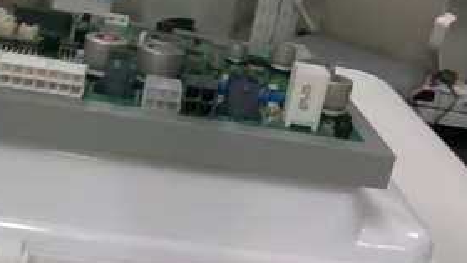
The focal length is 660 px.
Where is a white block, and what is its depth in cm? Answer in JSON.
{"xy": [308, 87], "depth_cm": 26.3}
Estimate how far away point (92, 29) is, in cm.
34.7
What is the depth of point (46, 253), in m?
0.256
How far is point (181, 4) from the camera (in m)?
3.014
